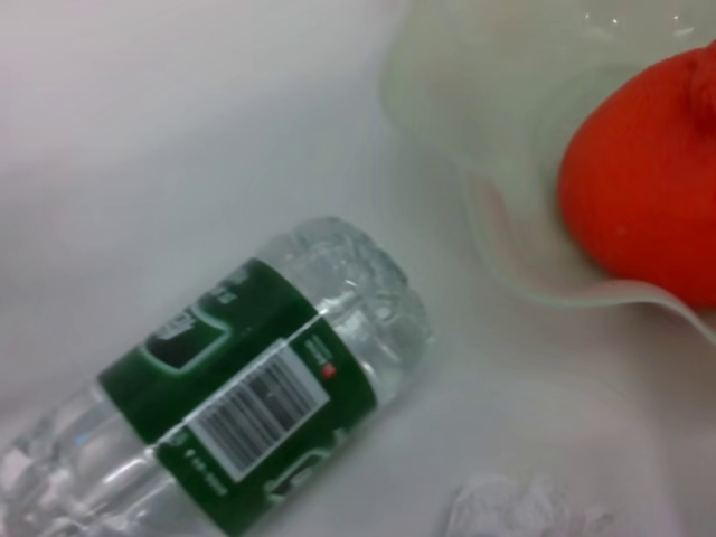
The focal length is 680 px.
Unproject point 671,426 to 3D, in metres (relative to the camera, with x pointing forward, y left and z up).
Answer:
(0.222, -0.099, -0.051)

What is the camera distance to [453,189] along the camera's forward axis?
268 millimetres

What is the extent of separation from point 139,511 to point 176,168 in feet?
0.491

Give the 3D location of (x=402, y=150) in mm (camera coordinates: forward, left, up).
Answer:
(277, -15, 49)

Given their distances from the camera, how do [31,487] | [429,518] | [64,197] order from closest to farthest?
[31,487]
[429,518]
[64,197]

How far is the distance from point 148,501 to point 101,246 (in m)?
0.123

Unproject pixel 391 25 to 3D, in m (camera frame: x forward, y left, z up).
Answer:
(0.311, -0.012, 0.112)

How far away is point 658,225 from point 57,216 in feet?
0.704

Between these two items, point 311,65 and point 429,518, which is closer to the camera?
point 429,518

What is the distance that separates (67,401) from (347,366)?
0.235 feet

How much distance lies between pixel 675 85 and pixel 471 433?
0.130 m

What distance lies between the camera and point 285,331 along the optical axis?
0.175m

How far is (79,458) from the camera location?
164 mm

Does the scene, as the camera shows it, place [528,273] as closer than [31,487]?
No

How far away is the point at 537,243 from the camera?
0.253 metres

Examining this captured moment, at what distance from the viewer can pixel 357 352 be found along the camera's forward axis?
181 millimetres

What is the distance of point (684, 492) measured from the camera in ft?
0.695

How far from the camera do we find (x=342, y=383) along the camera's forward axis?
0.585 feet

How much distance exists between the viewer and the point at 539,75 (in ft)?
0.932

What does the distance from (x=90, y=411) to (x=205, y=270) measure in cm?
9.0

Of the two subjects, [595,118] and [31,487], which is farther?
[595,118]

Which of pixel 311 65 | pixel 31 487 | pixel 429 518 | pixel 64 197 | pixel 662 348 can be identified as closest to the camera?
pixel 31 487

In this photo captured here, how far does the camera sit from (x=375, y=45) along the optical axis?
0.306 meters
